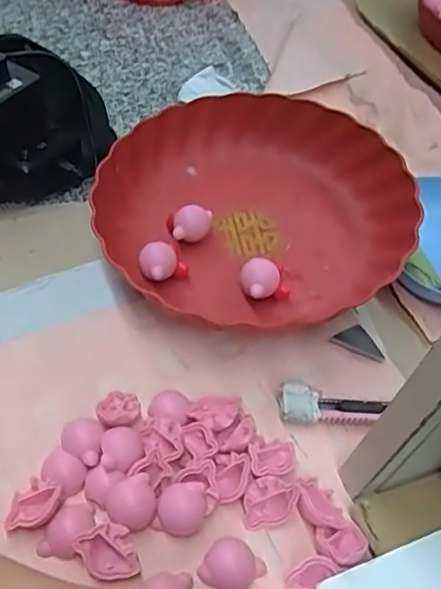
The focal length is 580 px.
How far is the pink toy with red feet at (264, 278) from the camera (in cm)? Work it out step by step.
Opposite edges: (240, 285), (286, 286)
Real size ≈ 3.5 cm
Apparent size = sqrt((286 - 240)^2 + (286 - 285)^2) = 46 px
Depth = focal length * real size / apparent size = 580 * 3.5 / 46 = 44.1 cm
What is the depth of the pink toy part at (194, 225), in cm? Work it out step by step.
Opposite edges: (172, 223), (212, 223)
Real size ≈ 3.2 cm
Apparent size = 212 - 172 = 40 px
Depth = focal length * real size / apparent size = 580 * 3.2 / 40 = 46.4 cm
